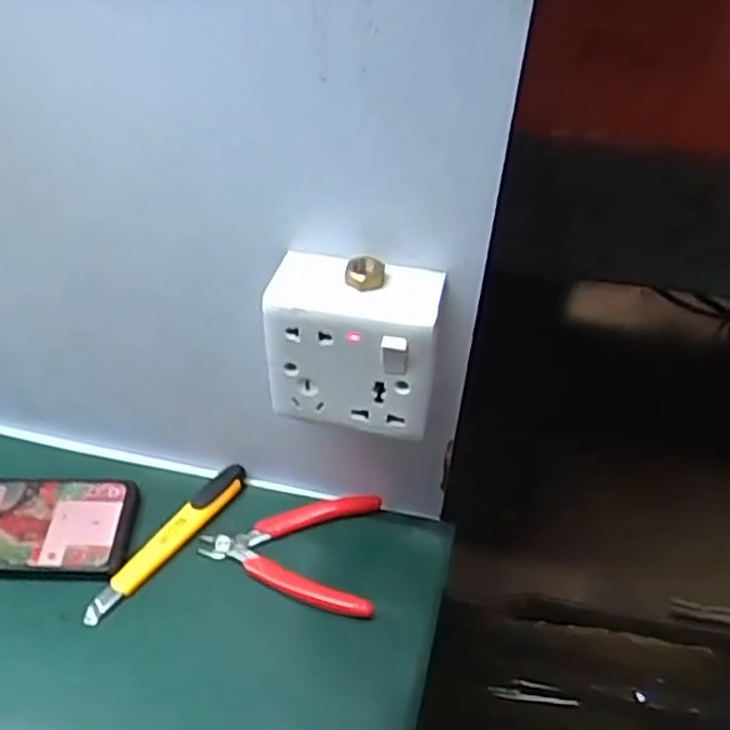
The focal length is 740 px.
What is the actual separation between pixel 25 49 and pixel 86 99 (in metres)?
0.034

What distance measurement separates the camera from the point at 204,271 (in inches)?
17.29

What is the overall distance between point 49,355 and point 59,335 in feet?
0.075

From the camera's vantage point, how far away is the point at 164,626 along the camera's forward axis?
0.451 meters

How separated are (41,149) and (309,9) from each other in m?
0.172

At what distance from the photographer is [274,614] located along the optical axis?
463mm

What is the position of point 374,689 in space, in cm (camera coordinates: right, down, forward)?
(0.5, 19.8, 44.1)

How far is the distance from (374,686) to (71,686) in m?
0.184

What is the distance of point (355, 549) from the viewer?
0.492 m

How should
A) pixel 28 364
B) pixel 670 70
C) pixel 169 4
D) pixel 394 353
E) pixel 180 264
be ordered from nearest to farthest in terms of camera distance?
pixel 169 4, pixel 394 353, pixel 180 264, pixel 28 364, pixel 670 70

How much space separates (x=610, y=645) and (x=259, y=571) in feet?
1.212

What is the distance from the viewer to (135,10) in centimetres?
32.1

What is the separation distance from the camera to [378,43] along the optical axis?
0.317 metres

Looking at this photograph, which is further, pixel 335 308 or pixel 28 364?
pixel 28 364

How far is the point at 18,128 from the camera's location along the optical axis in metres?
0.379

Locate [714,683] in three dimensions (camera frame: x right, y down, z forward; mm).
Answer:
(309, 284, 669)

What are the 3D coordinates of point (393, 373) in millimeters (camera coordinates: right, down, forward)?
(14, 5, 378)

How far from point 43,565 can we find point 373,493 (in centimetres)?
22.9

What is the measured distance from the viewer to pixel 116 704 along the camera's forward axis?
0.421 metres

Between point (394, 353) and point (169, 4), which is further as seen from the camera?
point (394, 353)

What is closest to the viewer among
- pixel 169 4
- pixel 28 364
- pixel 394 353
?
pixel 169 4

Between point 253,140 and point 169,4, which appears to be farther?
point 253,140

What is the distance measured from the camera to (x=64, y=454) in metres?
0.544
